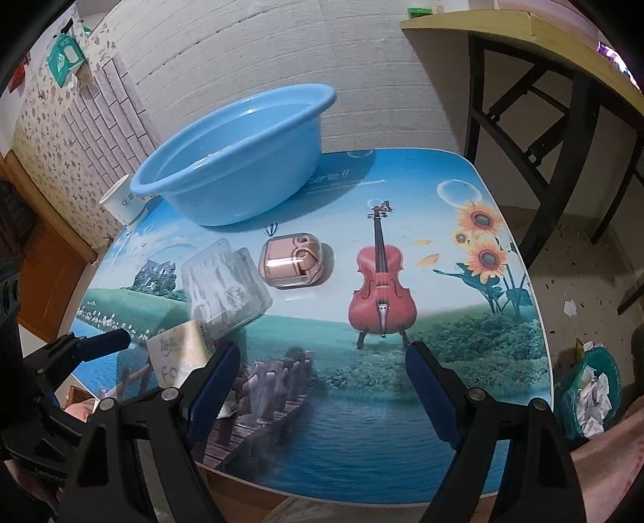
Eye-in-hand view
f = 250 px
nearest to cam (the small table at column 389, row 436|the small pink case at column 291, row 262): the small table
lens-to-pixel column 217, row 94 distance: 587 millimeters
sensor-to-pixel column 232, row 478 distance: 111 millimeters
